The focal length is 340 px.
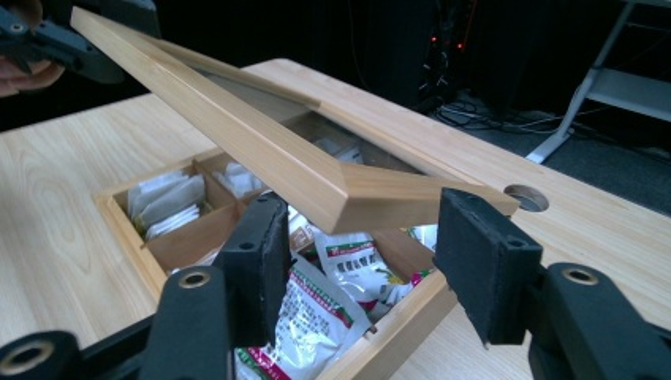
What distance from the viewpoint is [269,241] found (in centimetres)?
7.6

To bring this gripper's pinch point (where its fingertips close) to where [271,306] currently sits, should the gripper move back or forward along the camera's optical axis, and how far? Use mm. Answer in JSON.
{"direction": "back", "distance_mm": 36}

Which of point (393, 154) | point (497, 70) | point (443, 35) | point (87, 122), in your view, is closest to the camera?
point (393, 154)

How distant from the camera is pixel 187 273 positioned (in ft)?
0.219

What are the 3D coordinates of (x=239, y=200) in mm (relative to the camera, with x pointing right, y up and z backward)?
(-71, -7, -260)

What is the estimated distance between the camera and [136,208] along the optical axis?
0.262 meters

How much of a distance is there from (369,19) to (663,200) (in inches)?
59.06

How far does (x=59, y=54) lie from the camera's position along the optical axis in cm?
22.9

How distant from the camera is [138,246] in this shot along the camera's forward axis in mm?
224

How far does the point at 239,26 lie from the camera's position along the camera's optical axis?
1351 mm

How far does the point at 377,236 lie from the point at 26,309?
0.916 ft

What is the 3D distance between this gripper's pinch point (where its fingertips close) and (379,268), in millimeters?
140

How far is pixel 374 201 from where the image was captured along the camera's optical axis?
0.317ft

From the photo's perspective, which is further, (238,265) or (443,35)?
(443,35)

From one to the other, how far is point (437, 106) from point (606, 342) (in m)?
2.070

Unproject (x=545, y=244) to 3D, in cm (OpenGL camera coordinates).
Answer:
(21.2, -5.4, -34.3)

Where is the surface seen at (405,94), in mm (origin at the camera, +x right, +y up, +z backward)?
(365, 492, -1743)

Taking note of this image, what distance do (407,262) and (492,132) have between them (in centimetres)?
184.2

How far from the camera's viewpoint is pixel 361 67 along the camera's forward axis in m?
1.732

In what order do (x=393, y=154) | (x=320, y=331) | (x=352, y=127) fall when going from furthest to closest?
(x=352, y=127) → (x=393, y=154) → (x=320, y=331)

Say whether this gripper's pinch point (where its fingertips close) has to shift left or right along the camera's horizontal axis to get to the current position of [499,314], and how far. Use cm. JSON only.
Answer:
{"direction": "right", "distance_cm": 2.6}

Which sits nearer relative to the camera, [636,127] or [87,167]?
[87,167]

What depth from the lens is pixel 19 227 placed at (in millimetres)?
330

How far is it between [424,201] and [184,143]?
0.409 m

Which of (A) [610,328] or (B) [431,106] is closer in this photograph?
(A) [610,328]

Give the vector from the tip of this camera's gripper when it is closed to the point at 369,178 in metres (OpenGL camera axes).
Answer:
(0.003, 0.013, -0.004)

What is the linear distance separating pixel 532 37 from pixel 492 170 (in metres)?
1.331
